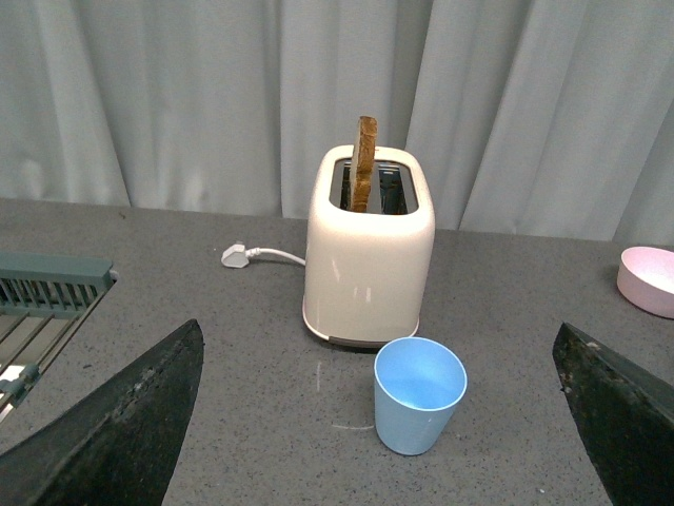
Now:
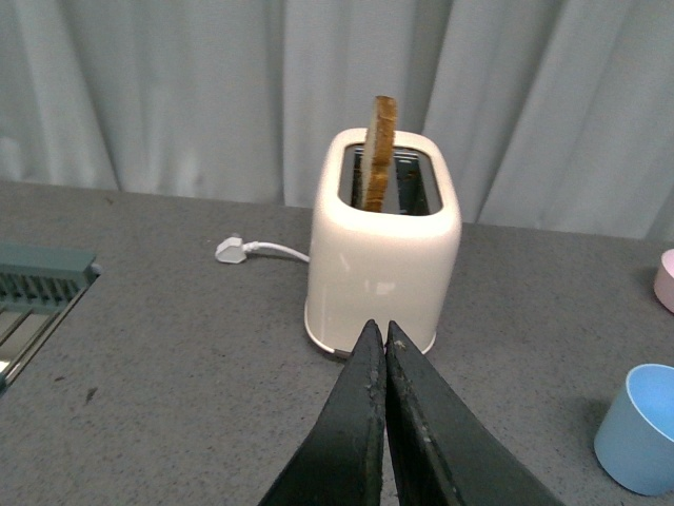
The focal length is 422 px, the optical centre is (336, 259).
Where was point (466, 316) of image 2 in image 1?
[447, 309]
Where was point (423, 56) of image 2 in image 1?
[404, 81]
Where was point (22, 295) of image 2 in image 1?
[45, 302]
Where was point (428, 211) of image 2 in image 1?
[406, 211]
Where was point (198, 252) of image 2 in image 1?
[205, 259]
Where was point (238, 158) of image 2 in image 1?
[240, 175]
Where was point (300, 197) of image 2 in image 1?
[297, 209]
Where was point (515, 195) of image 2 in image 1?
[491, 203]
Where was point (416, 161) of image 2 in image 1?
[398, 172]
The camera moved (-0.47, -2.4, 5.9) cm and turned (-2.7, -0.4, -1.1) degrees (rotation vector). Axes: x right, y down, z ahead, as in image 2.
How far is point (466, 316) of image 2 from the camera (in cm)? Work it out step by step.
Match in image 1: (447, 309)
Lens distortion: small
With the camera's turn undone = (447, 309) rotated by (2.7, 0.4, 1.1) degrees = (449, 291)
Shift in y = 291 - 316 = -25 px
Pixels from centre = 291 - 259 = 32 px
Depth = (focal length * move down - pixels from centre * move ahead) / shift = (422 * (-2.4) - 32 * 5.9) / (-25) = (-1012.8 - 188.8) / (-25) = -1201.6 / (-25) = 48.1 cm
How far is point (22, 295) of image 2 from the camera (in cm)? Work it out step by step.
Match in image 1: (45, 302)
Lens distortion: small
With the camera's turn undone = (45, 302) rotated by (2.7, 0.4, 1.1) degrees = (50, 276)
Shift in x = 50 - 22 = 28 px
Pixels from centre = 50 - 336 = -286 px
Depth = (focal length * move right - pixels from centre * move ahead) / shift = (422 * (-0.47) - (-286) * 5.9) / 28 = (-198.34 - (-1687.4)) / 28 = 1489.06 / 28 = 53.2 cm
